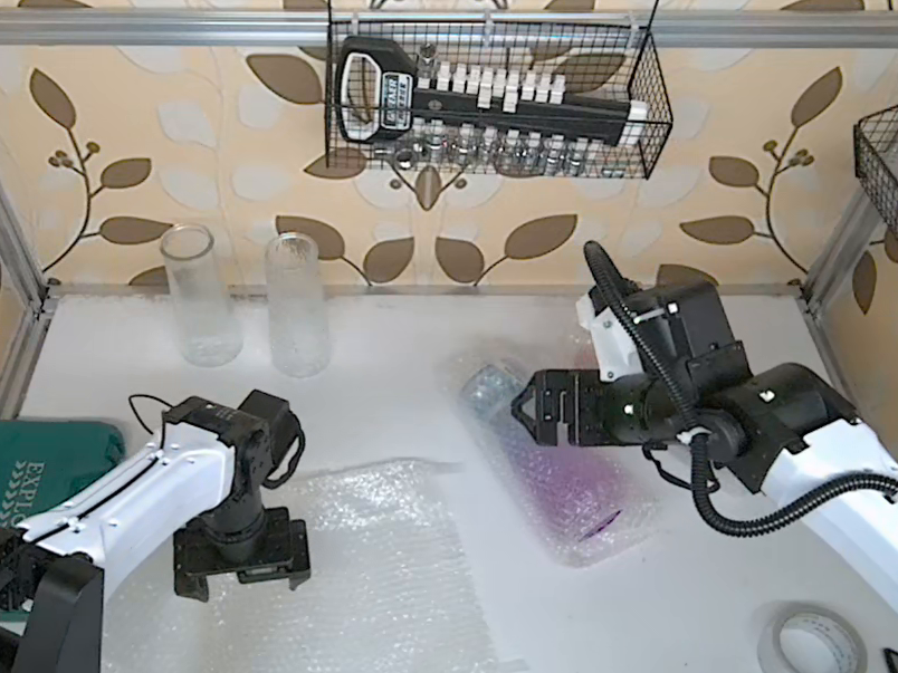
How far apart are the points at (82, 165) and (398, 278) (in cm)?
47.4
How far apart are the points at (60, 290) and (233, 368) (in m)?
0.329
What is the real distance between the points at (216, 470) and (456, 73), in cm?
47.8
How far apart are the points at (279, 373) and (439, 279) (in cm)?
29.5
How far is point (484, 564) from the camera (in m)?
0.941
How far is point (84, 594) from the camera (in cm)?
45.9
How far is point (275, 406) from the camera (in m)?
0.759
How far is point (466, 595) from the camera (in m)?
0.925
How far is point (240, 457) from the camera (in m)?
0.648
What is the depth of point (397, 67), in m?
0.824
